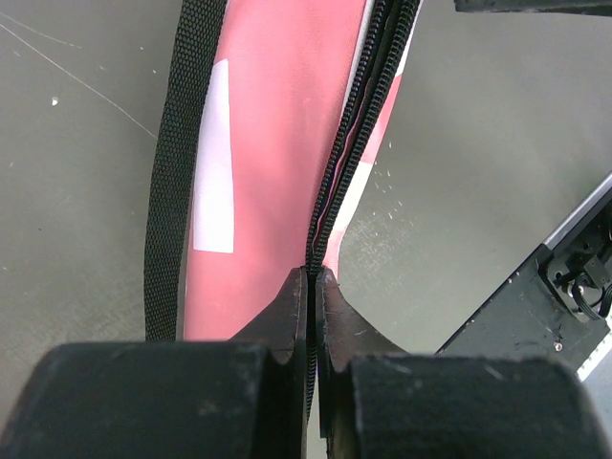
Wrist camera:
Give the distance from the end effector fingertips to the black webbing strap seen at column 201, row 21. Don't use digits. five inches
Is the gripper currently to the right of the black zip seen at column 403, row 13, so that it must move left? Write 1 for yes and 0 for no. 0
